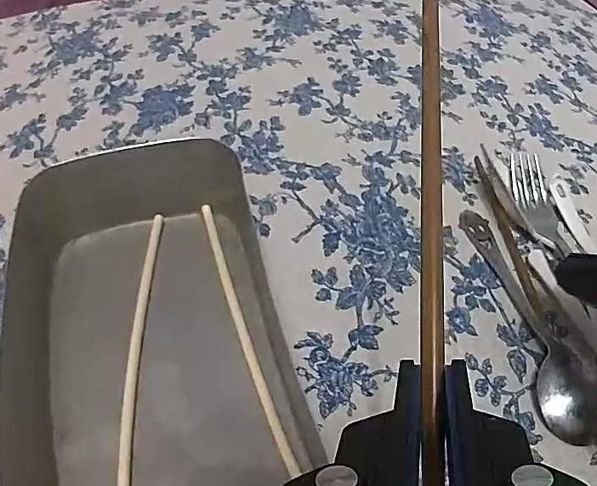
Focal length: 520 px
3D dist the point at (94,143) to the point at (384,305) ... 24.7cm
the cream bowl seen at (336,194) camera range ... cream bowl not visible
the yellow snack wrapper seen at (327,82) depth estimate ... not in this picture
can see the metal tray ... yes
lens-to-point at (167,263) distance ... 28.8cm
